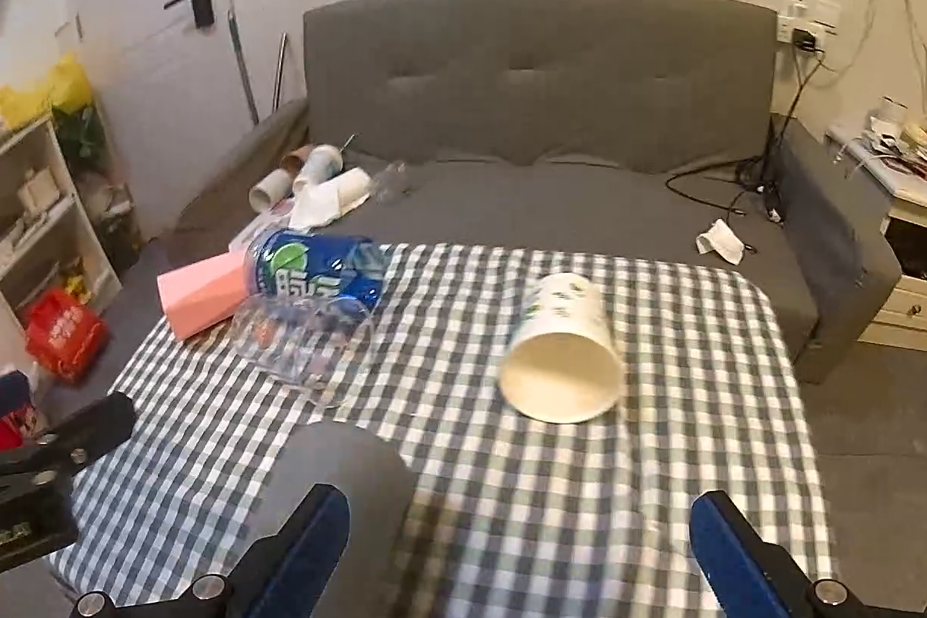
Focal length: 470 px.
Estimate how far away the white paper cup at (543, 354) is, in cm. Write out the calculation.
Actual size ≈ 6.5 cm
Edge pixels: (500, 368), (610, 334)
Apparent size = sqrt((610 - 500)^2 + (368 - 334)^2) = 115 px
Depth = focal length * actual size / apparent size = 470 * 6.5 / 115 = 26.6 cm
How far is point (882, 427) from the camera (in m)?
0.816
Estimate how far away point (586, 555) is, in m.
0.226
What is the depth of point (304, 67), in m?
0.926
